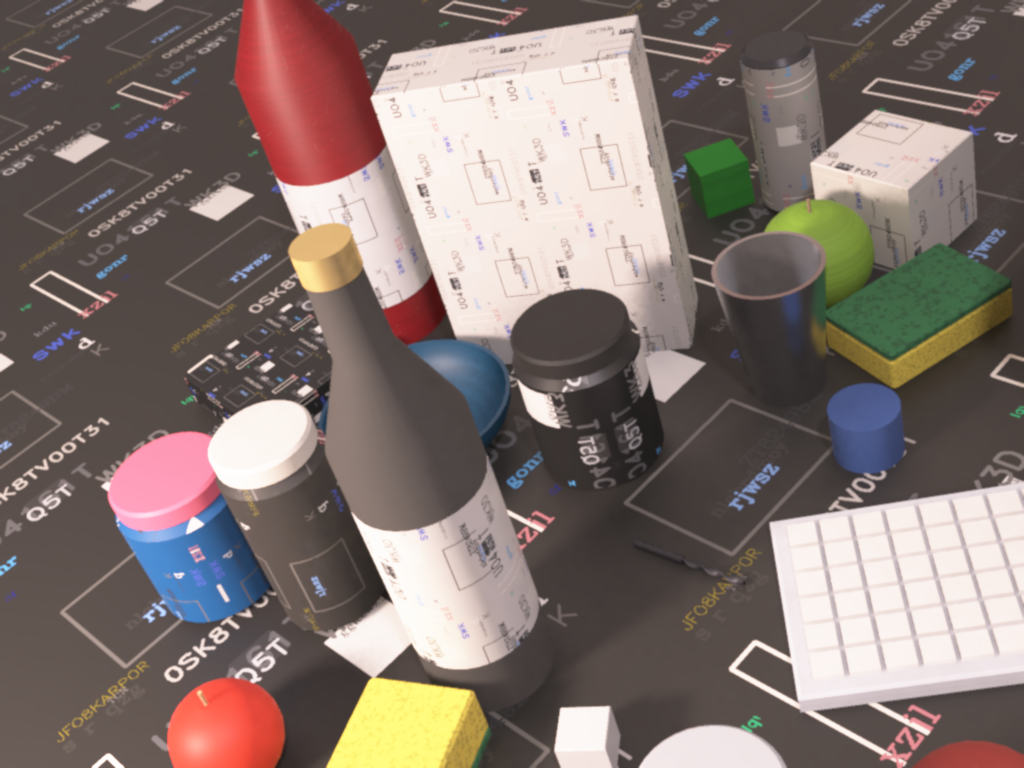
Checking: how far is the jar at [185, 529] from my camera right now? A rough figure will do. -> 33in
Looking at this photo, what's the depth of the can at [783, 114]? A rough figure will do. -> 40in
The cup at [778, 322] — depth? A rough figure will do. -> 34in
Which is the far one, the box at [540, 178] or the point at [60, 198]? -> the point at [60, 198]
